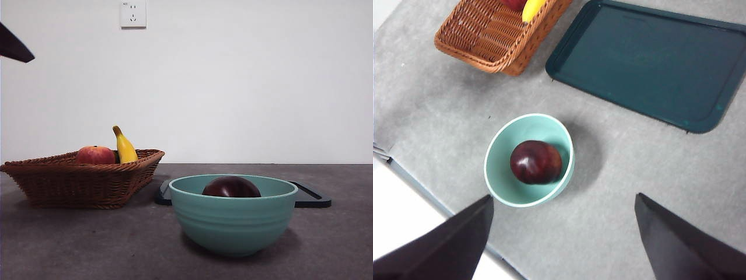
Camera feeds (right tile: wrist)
Q: Based on the wrist camera, what up or down move of the end effector aligns it with the dark tray at (653, 61)? No need to be exact. Don't use digits.
A: Four centimetres up.
Q: From the tips of the fingers, how far forward along the approach axis is the dark tray at (653, 61)? No need to be exact. Don't use digits.
A: Twenty-eight centimetres.
Q: How big is the sideways gap from the hand to the dark tray at (653, 61), and which way? No need to be exact. Don't use digits.
A: Twelve centimetres to the right.
